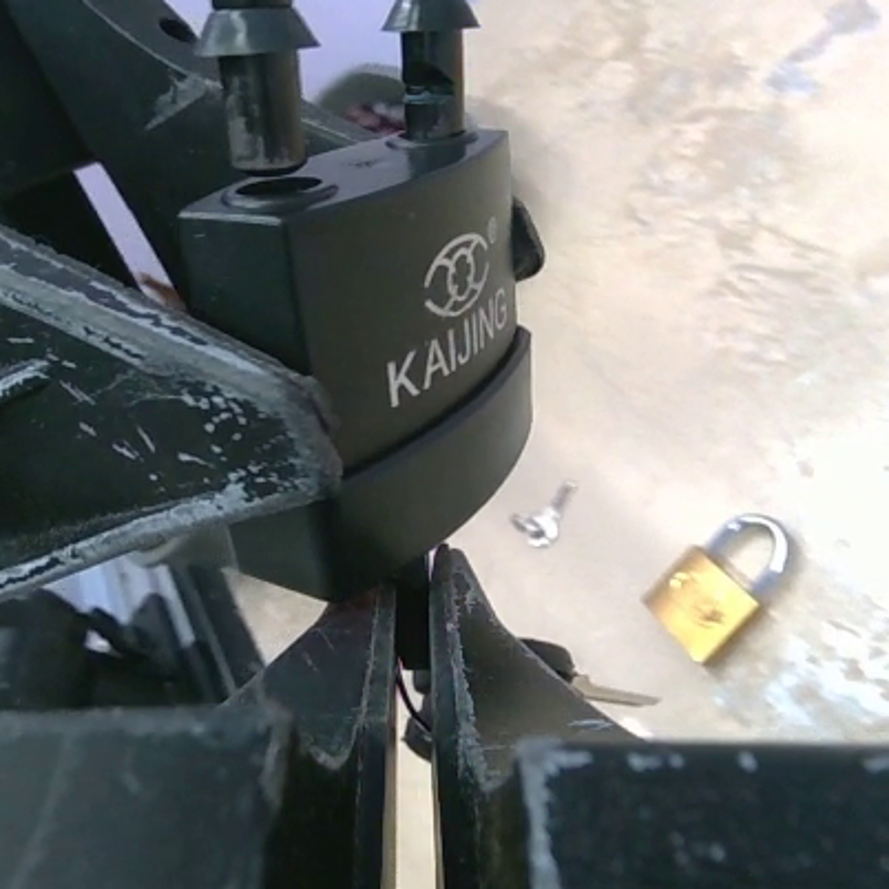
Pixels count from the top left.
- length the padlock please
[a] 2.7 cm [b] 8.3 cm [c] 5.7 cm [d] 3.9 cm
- c
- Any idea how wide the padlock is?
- 3.4 cm
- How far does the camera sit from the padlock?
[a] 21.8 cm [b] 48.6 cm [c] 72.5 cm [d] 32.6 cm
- d
